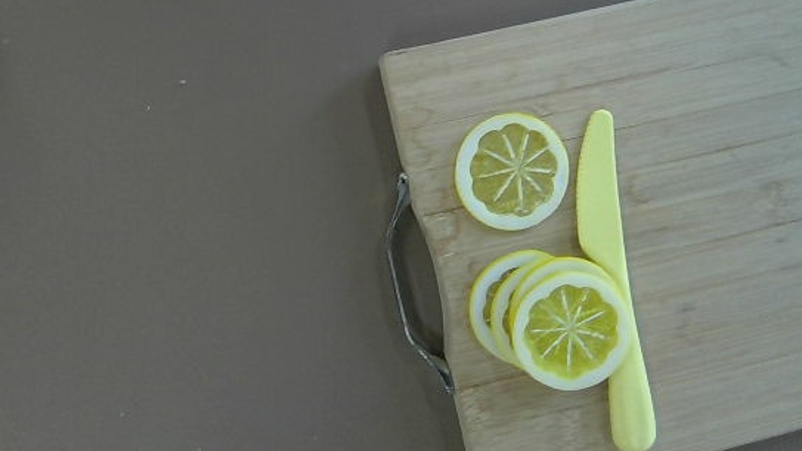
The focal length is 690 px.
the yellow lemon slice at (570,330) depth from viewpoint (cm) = 32.9
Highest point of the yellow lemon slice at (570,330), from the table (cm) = 3.4
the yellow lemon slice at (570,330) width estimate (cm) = 5.7
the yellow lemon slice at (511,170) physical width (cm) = 5.7
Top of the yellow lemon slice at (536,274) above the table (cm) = 3.1
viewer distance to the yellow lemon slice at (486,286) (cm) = 33.8
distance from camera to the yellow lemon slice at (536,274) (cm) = 33.1
